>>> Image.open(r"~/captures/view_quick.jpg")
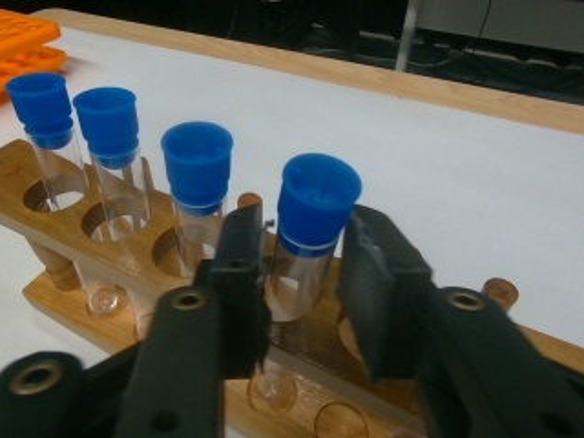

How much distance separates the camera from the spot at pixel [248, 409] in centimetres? approximately 15.5 centimeters
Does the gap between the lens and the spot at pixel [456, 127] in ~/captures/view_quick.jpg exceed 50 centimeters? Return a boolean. false
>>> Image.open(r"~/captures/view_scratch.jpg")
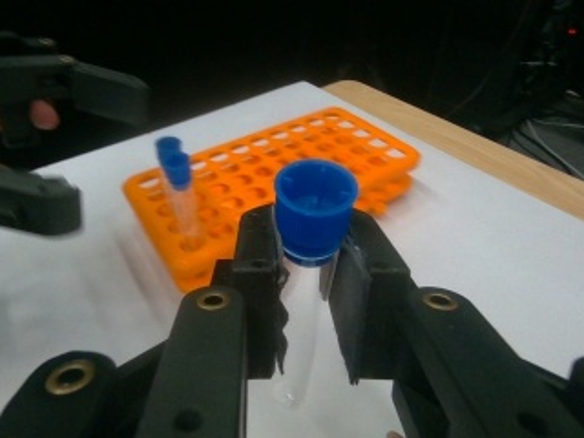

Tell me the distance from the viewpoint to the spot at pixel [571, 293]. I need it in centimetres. approximately 31.0 centimeters
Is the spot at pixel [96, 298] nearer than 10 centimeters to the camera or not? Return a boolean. false
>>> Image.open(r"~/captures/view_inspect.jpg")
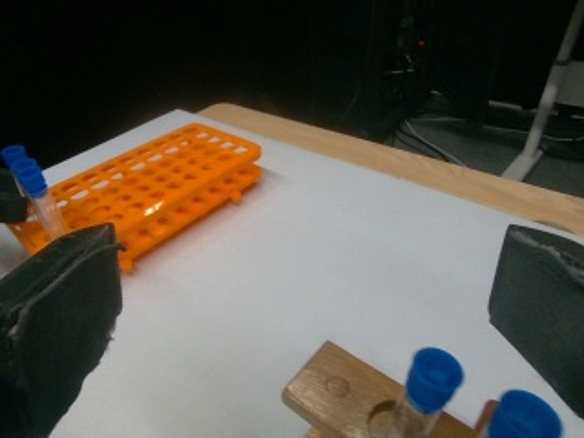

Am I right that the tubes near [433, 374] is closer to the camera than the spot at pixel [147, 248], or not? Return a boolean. true
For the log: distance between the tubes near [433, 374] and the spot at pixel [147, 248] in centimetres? approximately 29.0 centimeters
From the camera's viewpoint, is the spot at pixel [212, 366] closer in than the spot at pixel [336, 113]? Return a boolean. true
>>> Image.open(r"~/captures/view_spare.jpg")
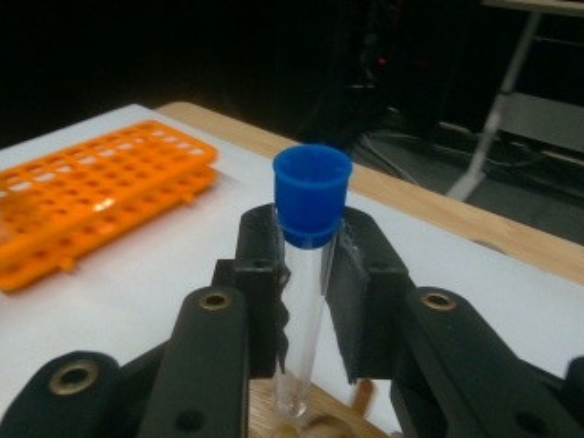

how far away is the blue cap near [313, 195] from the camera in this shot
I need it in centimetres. approximately 7.2 centimeters
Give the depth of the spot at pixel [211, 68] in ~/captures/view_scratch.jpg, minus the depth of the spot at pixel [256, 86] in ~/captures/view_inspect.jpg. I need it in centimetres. -46.5 centimeters
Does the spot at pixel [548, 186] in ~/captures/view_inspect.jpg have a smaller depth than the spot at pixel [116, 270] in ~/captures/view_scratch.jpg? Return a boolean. false
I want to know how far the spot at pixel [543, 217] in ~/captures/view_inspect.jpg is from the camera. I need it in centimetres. approximately 42.1 centimeters
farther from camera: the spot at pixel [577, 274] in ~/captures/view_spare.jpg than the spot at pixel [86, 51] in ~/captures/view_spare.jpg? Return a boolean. false
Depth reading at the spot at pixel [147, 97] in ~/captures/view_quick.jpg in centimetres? approximately 36.3 centimeters
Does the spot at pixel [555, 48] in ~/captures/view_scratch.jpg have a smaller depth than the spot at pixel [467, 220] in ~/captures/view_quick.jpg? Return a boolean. false
